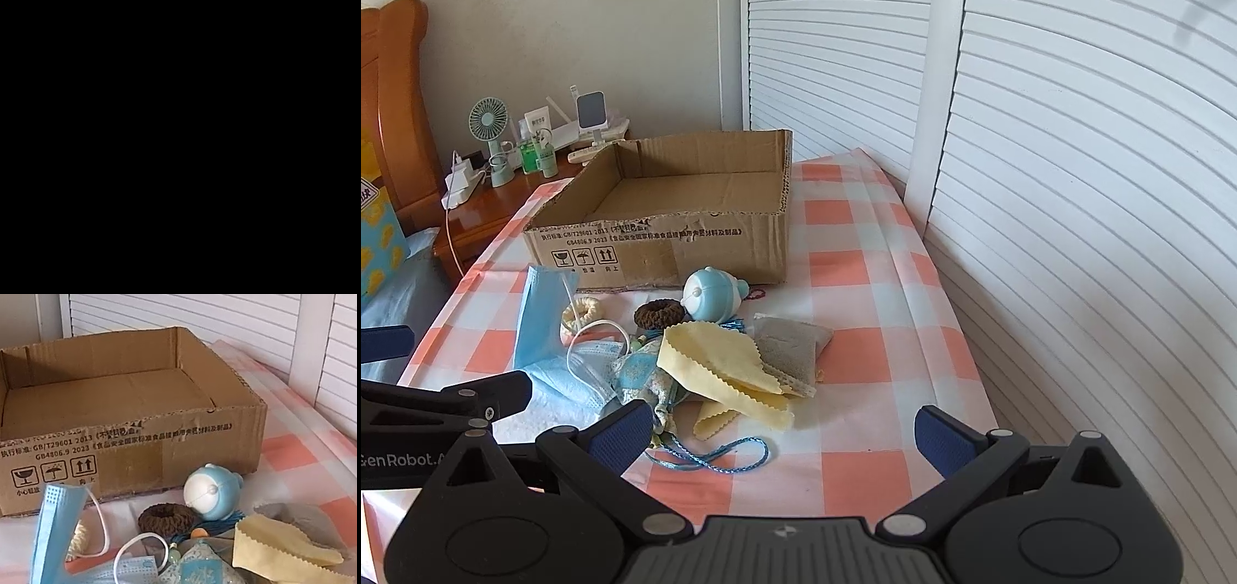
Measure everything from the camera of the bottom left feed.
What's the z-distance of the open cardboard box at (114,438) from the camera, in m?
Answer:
0.312 m or so.
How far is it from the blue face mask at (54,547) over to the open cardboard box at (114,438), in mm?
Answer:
About 109 mm apart.
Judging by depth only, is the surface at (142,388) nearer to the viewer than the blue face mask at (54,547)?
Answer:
No
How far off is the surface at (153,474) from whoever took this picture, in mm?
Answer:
The depth is 343 mm.
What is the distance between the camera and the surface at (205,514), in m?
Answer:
The depth is 0.315 m.
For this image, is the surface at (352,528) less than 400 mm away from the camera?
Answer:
Yes
